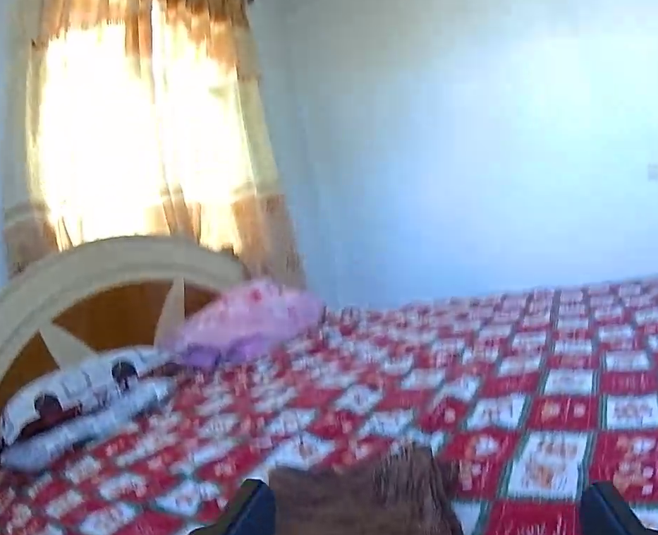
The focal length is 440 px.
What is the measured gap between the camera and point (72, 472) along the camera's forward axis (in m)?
0.699

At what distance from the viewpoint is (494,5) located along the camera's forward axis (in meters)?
2.155

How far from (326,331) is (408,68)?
5.889 feet

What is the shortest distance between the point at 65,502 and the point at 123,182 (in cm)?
130.2

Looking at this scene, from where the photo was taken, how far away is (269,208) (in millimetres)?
2284

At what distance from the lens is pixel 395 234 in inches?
102.95

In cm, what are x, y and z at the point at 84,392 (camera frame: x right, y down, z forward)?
(-64.6, 27.1, 95.8)

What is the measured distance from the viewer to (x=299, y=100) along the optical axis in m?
2.854

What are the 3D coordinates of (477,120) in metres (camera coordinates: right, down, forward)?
(0.794, -0.880, 2.305)

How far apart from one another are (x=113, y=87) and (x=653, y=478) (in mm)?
2057

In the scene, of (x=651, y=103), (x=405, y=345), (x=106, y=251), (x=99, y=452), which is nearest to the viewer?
(x=99, y=452)

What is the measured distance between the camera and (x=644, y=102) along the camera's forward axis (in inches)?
71.00

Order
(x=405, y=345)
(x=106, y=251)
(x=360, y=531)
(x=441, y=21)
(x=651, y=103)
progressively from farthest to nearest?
(x=441, y=21), (x=651, y=103), (x=106, y=251), (x=405, y=345), (x=360, y=531)

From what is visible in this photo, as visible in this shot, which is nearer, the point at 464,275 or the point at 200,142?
the point at 200,142

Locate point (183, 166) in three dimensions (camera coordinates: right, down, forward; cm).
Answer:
(-67.0, -47.6, 187.5)

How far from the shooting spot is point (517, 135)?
2197 mm

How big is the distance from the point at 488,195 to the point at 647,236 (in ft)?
3.028

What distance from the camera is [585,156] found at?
2.016 m

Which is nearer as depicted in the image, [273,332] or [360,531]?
[360,531]

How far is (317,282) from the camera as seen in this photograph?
8.910ft

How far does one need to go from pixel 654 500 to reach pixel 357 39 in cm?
292.0

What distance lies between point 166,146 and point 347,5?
66.45 inches

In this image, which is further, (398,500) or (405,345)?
(405,345)
